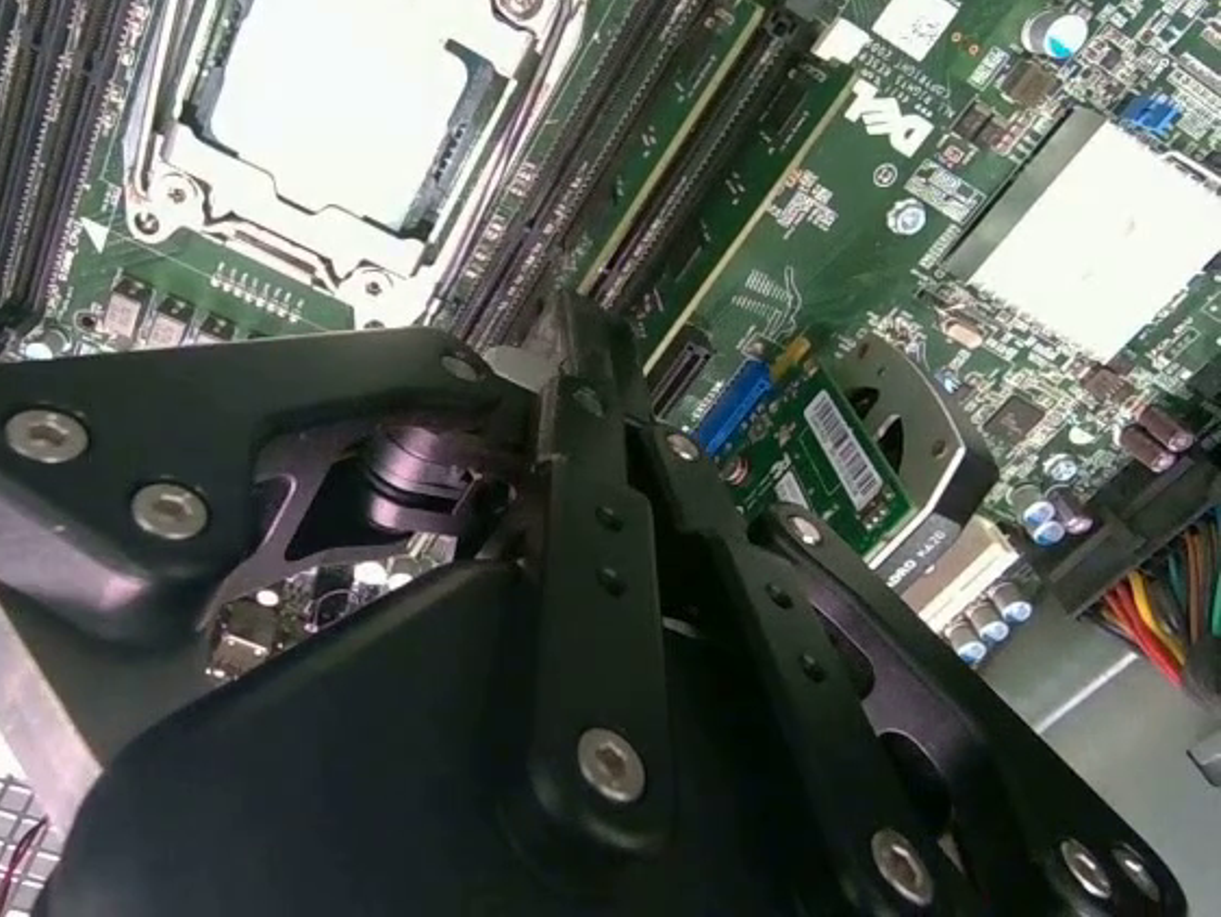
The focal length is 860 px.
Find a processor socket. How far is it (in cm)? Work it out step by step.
Pixel: (359, 74)
Edge pixels: (172, 5), (524, 143)
Apparent size = sqrt((524 - 172)**2 + (143 - 5)**2) = 378 px
Actual size ~ 7.4 cm
Distance = focal length * actual size / apparent size = 860 * 7.4 / 378 = 16.8 cm
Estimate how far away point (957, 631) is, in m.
0.26
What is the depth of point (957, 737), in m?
0.10
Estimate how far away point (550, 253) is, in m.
0.20
